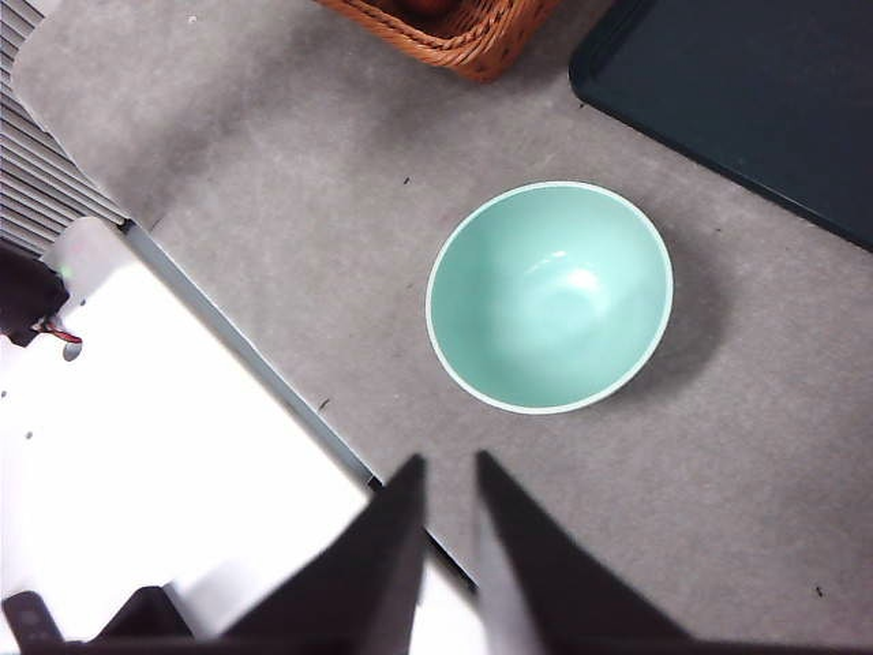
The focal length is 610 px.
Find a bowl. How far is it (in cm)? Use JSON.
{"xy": [550, 285], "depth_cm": 35.4}
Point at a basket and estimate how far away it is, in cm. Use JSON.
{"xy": [480, 37], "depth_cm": 35.2}
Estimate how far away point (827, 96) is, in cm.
33.2
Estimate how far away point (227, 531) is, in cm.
37.8
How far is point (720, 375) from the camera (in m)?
0.311
